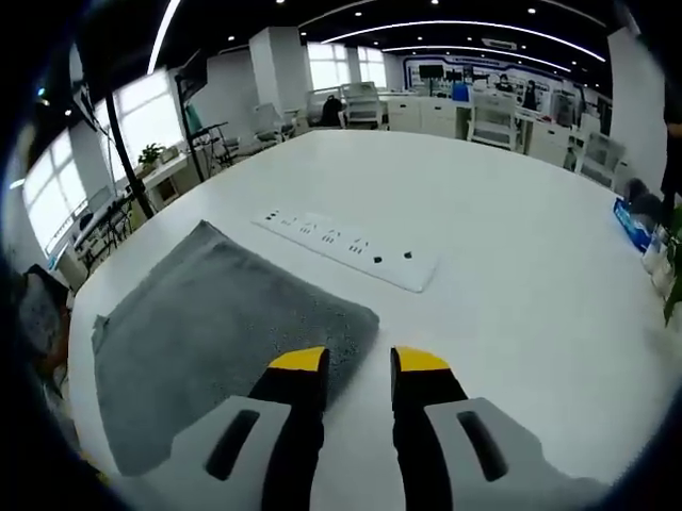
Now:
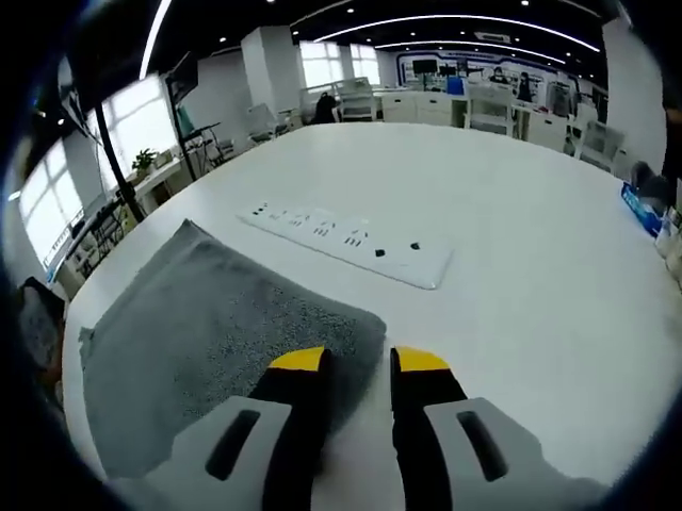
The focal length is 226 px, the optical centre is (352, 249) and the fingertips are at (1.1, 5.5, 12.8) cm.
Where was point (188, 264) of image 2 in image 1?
[205, 262]
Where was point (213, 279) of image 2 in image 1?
[232, 277]
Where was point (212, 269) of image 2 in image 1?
[230, 268]
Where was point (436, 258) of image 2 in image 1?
[425, 264]
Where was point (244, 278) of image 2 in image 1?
[261, 277]
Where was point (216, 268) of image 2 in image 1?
[234, 267]
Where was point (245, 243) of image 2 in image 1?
[261, 246]
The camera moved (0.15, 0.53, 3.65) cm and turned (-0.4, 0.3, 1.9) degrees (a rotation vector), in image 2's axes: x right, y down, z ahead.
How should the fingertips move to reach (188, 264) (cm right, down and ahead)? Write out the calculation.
In image 1: (205, 262)
Lens distortion: too large to triangulate
Depth by eye ≈ 23.0 cm
Right of the camera ≈ -20.8 cm
Down from the camera ≈ 1.9 cm
Offset = (right, down, depth) − fingertips = (-20.8, 1.9, 23.0) − (1.1, 5.5, 12.8) = (-21.9, -3.6, 10.2) cm
Between the fingers? no
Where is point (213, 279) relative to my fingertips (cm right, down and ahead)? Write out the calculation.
In image 1: (232, 277)
Lens distortion: too large to triangulate
Depth by eye ≈ 20.0 cm
Right of the camera ≈ -14.3 cm
Down from the camera ≈ 3.1 cm
Offset = (right, down, depth) − fingertips = (-14.3, 3.1, 20.0) − (1.1, 5.5, 12.8) = (-15.4, -2.4, 7.2) cm
Between the fingers? no
